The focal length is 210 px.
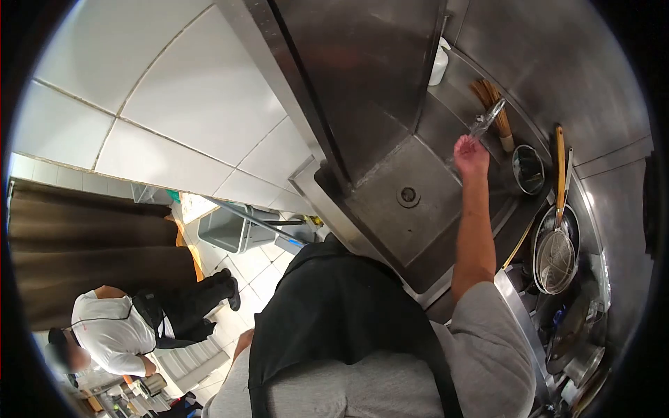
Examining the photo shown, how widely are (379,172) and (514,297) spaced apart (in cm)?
76.9

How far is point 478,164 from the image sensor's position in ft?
1.461

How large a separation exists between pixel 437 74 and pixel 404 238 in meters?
0.704

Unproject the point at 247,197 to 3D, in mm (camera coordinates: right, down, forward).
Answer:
(-281, -22, 663)

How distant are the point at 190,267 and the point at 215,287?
334mm

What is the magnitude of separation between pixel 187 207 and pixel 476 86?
3.316 feet

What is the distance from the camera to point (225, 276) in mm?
1458

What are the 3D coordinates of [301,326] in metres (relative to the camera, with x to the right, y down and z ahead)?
(-0.037, 0.144, 0.220)

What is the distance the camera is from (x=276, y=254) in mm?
1470

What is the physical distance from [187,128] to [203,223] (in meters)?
0.927

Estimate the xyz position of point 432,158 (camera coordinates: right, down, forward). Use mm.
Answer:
(467, -216, 918)

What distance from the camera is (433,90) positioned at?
2.031 feet

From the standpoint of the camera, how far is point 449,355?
0.552ft

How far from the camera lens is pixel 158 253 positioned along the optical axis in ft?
4.251

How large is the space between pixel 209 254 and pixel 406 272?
150.3cm

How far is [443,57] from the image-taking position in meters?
0.483

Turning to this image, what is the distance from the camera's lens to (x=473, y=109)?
57.6 centimetres

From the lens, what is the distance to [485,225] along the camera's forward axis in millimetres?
375

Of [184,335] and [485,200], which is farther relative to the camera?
[184,335]
